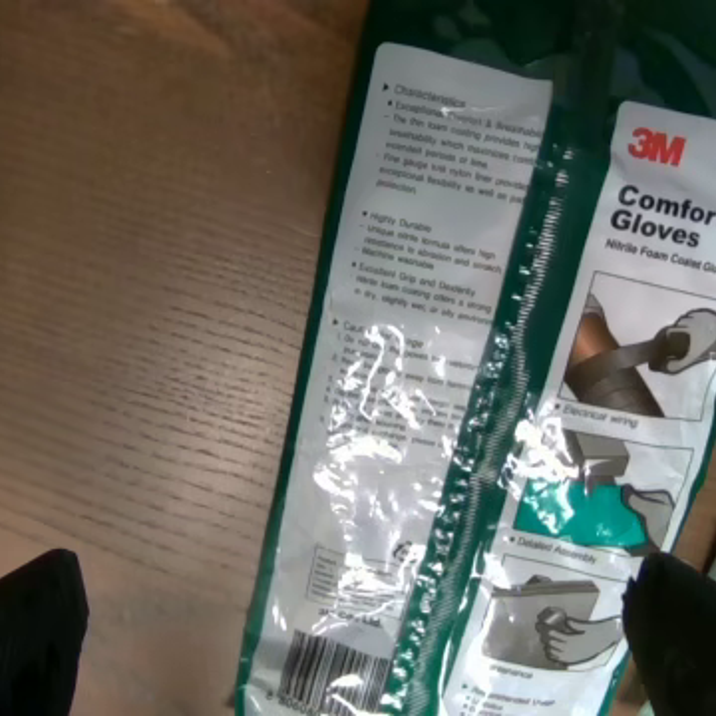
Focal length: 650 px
Question: To put a marker next to the package at x=591, y=140 on the side farthest from the barcode at x=335, y=677, should it go on the right or left of the package at x=591, y=140 in the photo?
Answer: right

Question: From the viewpoint of someone facing the lens, which side is the package at x=591, y=140 on when compared to the barcode at x=335, y=677, left or right?
Answer: left

